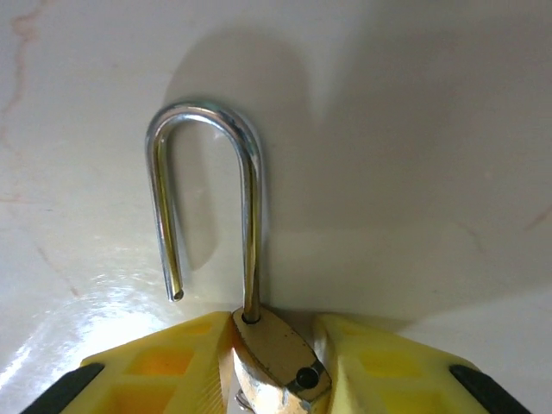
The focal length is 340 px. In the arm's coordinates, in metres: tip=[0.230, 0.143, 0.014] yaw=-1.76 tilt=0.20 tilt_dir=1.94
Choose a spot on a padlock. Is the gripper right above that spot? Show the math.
Padlock: at (274, 358)
Where the gripper would land: (279, 328)
Gap right in the image ≈ 0.001 m
Gap up in the image ≈ 0.006 m (measured parallel to the ground, though from here the point appears below the landing spot)
Image right, in the arm's axes = (cos(yaw), sin(yaw)) = (cos(-1.76), sin(-1.76)) = (-0.188, -0.982)
Image up, in the arm's axes = (-sin(yaw), cos(yaw)) = (0.982, -0.188)
Move = gap right × image right + gap up × image up = 0.001 × (-0.188, -0.982) + 0.006 × (0.982, -0.188) = (0.006, -0.002) m
Target = tip + move = (0.230, 0.143) + (0.006, -0.002) = (0.236, 0.141) m
Distance to move = √(0.006² + (-0.002)²) = 0.006 m
Lined up (within 0.02 m)? 0.006 < 0.02, so yes
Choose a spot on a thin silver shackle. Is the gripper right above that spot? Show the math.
Thin silver shackle: at (207, 121)
Where the gripper would land: (279, 328)
Gap right in the image ≈ -0.014 m
Gap up in the image ≈ 0.058 m
Image right, in the arm's axes = (cos(yaw), sin(yaw)) = (cos(-1.76), sin(-1.76)) = (-0.188, -0.982)
Image up, in the arm's axes = (-sin(yaw), cos(yaw)) = (0.982, -0.188)
Move = gap right × image right + gap up × image up = -0.014 × (-0.188, -0.982) + 0.058 × (0.982, -0.188) = (0.060, 0.003) m
Target = tip + move = (0.230, 0.143) + (0.060, 0.003) = (0.290, 0.146) m
Distance to move = √(0.060² + 0.003²) = 0.060 m
Lined up (within 0.02 m)? 0.060 ≥ 0.02, so no
